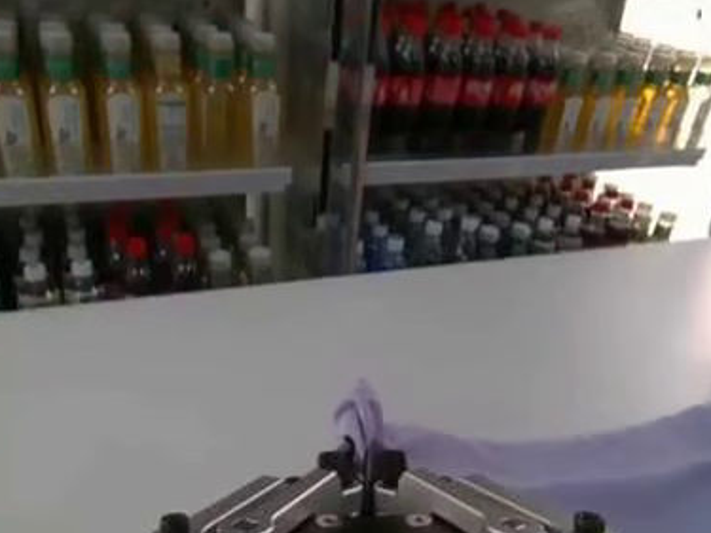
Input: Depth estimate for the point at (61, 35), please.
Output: About 32.8 inches.
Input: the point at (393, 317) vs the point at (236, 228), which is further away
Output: The point at (236, 228).
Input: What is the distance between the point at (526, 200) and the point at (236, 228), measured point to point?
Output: About 27.0 inches.
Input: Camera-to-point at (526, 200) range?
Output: About 57.7 inches.
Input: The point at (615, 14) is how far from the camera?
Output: About 64.2 inches.
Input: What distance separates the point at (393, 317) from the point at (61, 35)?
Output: About 25.9 inches.
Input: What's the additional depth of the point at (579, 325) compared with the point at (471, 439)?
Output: About 5.4 inches.
